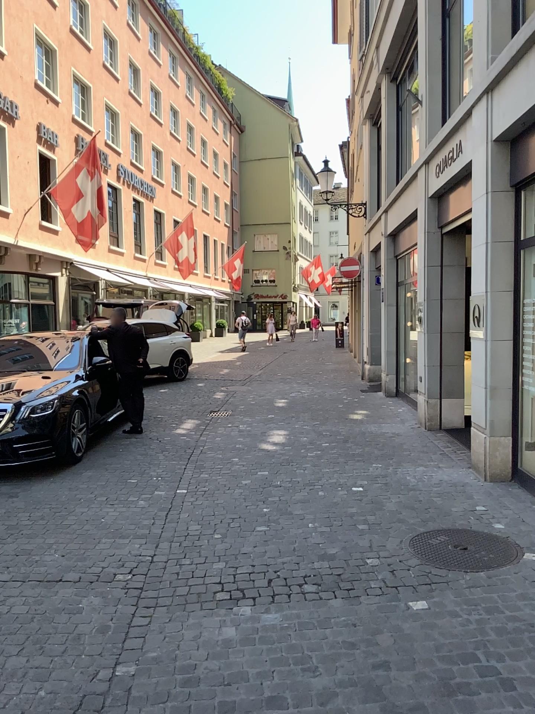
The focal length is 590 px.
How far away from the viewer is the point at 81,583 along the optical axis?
11.7 feet

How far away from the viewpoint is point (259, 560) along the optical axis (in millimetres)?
3840

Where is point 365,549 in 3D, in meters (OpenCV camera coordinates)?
(0.65, 1.30, 3.98)

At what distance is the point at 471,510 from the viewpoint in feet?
15.2

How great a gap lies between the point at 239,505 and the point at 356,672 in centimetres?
238

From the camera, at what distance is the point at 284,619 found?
3.10 meters

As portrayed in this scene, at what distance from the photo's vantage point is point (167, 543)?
4.14 metres

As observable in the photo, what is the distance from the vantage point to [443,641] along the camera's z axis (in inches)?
112

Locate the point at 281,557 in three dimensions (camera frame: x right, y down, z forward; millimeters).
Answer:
(84, 1322, 3877)

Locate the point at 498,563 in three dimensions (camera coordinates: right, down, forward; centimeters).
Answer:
(142, 129, 368)

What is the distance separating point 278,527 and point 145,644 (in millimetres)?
1653

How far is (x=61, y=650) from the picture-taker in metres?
2.87

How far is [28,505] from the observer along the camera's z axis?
491 centimetres

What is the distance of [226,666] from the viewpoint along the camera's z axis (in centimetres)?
271
